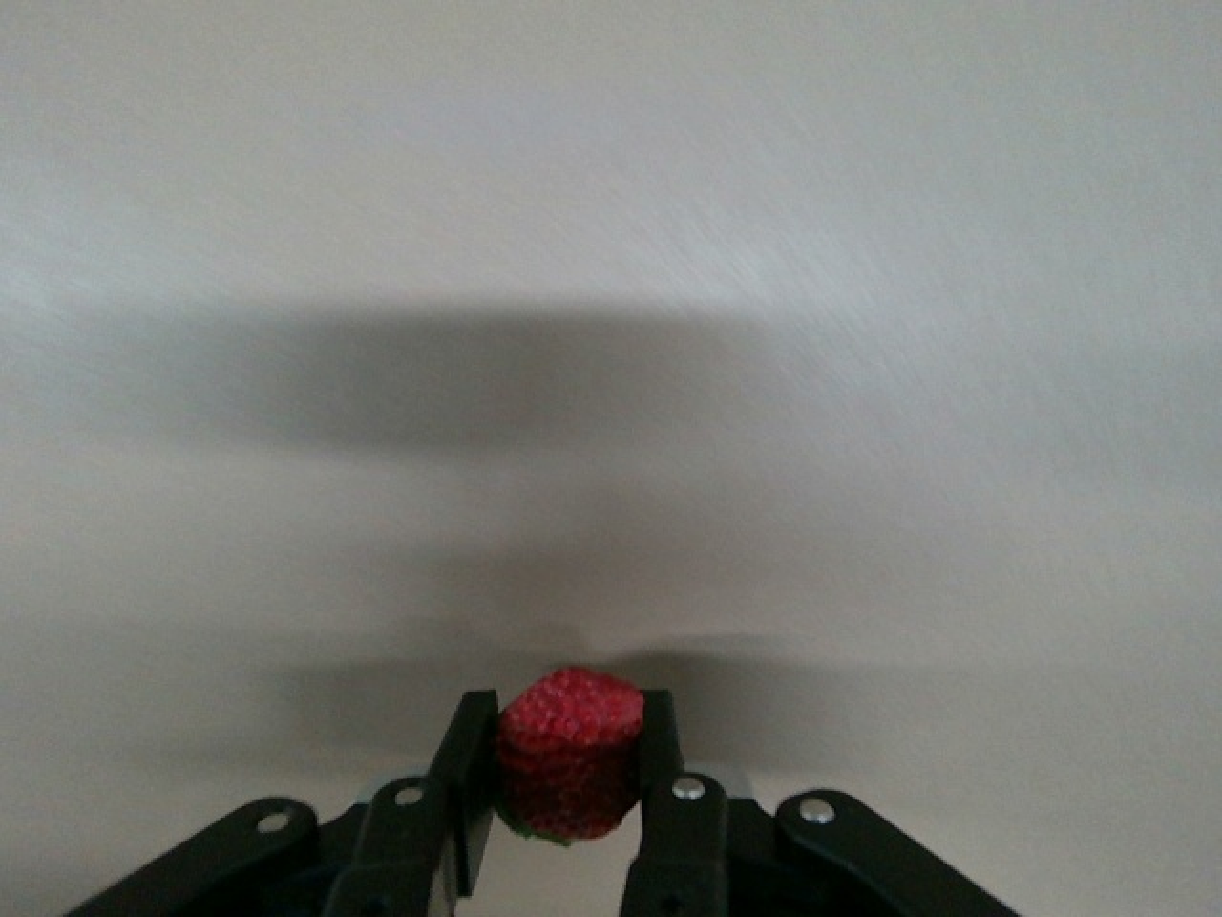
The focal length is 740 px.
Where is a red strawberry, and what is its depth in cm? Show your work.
Position in the image: (566, 736)
Edges: (563, 841), (573, 668)
Apparent size = sqrt((573 - 563)**2 + (841 - 668)**2) = 173 px
True size ~ 3.1 cm
Depth = focal length * true size / apparent size = 740 * 3.1 / 173 = 13.3 cm
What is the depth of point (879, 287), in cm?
14.1
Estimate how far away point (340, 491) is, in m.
0.154
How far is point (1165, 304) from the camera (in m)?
0.139
